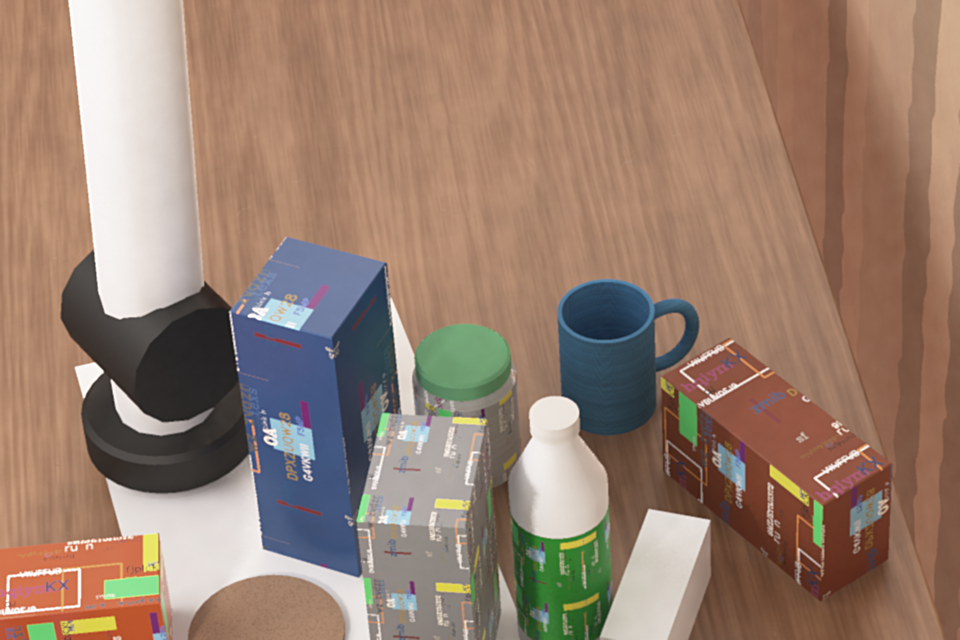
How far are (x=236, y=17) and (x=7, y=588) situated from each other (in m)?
0.709

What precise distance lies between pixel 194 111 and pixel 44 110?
0.119m

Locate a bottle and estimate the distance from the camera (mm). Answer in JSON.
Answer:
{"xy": [560, 530], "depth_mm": 1987}

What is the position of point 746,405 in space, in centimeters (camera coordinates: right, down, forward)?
(17.3, 5.6, 211.0)

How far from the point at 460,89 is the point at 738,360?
0.472m

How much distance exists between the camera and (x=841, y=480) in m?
2.053

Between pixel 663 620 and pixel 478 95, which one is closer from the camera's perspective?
pixel 663 620

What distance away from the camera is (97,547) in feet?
6.783

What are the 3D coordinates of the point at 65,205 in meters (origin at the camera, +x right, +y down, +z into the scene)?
(-0.312, -0.086, 2.443)

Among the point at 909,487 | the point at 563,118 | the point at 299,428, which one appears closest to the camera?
the point at 299,428

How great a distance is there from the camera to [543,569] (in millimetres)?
2012

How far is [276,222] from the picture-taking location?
2.414 metres

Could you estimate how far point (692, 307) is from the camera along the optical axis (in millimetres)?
2221

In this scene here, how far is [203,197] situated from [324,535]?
411 mm

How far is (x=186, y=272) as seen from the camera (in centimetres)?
212.0

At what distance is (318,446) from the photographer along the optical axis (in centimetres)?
206.4

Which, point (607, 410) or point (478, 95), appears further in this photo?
point (478, 95)

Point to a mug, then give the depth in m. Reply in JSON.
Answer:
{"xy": [615, 352], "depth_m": 2.173}

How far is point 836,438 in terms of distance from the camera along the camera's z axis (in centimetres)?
208.2
